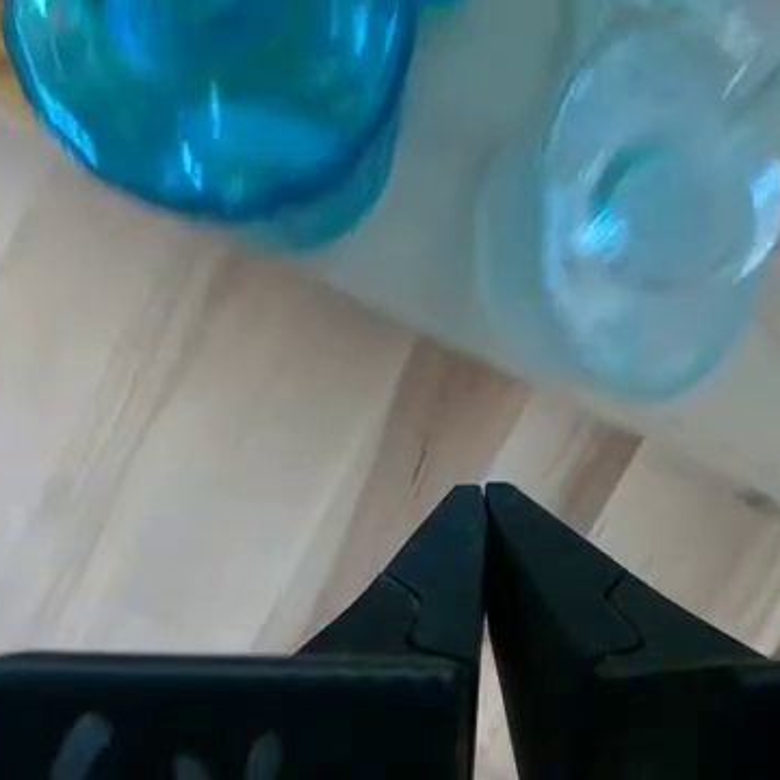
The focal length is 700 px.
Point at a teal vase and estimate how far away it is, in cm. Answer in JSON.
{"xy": [215, 98], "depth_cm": 9.7}
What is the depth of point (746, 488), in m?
0.212
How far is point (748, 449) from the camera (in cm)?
20.9
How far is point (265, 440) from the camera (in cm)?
24.4
